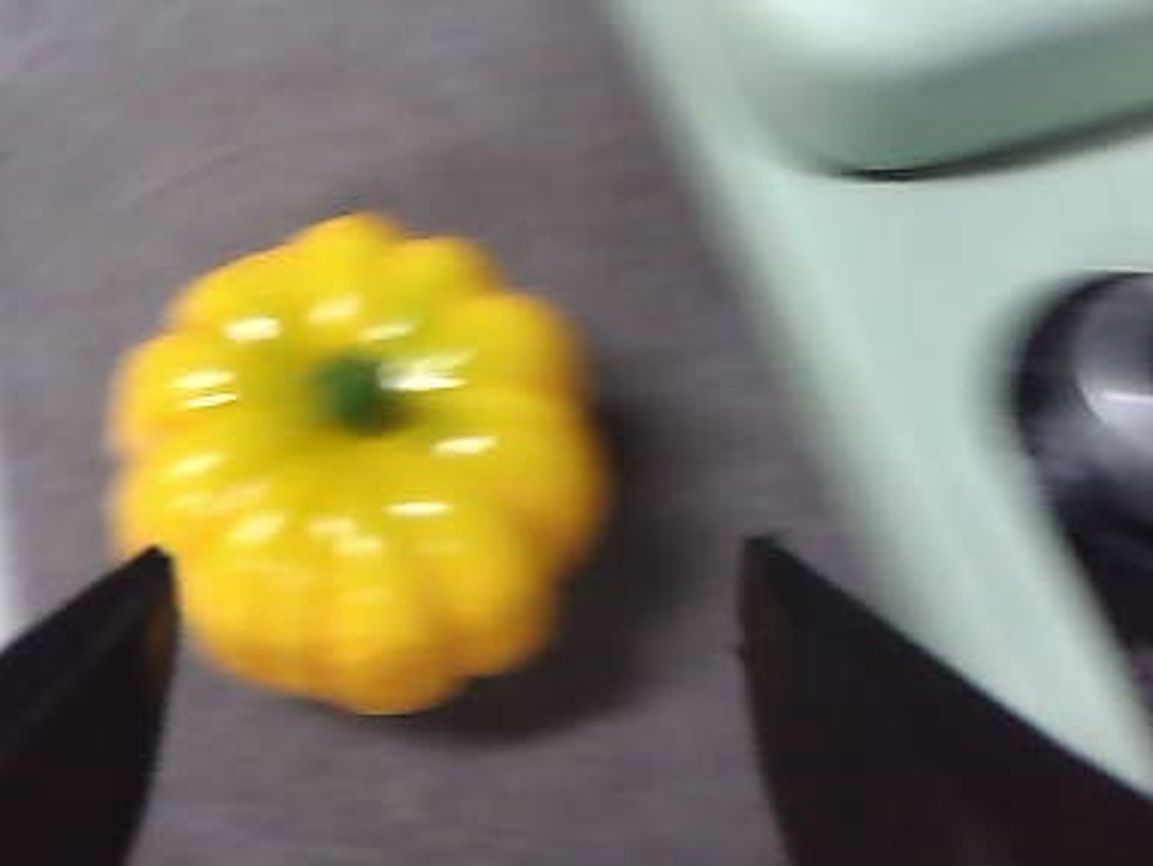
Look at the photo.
Estimate the width of the glossy yellow pumpkin: is it above 0.04 metres?
Yes

In which direction, left or right, would the glossy yellow pumpkin need to slide to be horizontally centred in this wrist-camera image?
Right

